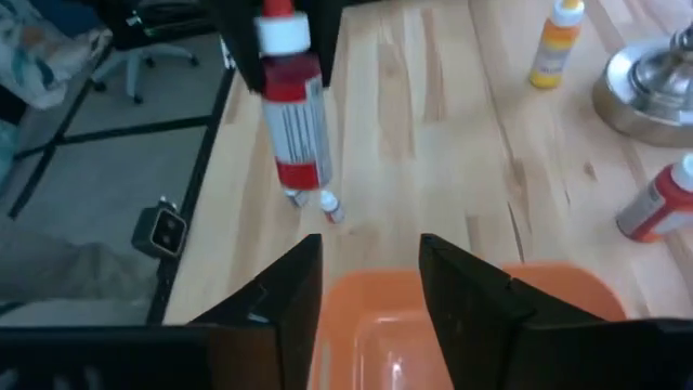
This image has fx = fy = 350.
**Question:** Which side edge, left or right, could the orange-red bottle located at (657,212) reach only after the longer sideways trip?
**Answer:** left

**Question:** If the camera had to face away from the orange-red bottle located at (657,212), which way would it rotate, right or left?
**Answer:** left

